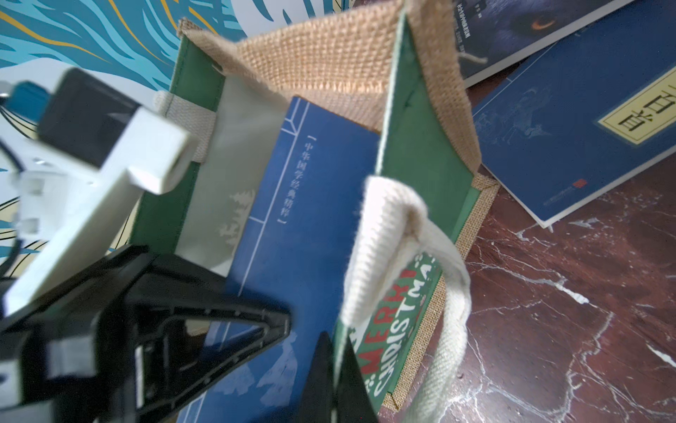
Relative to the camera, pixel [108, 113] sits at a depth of 9.3 cm.
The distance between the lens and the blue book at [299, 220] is 13.0 cm.
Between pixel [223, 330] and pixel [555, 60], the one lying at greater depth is pixel [555, 60].
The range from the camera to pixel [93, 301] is 9.1 cm.
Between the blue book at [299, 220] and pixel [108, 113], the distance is 8.9 cm.
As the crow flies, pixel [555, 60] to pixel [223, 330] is 33.7 cm.
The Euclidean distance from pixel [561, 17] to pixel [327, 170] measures 26.5 cm.
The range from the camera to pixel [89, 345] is 8.1 cm.
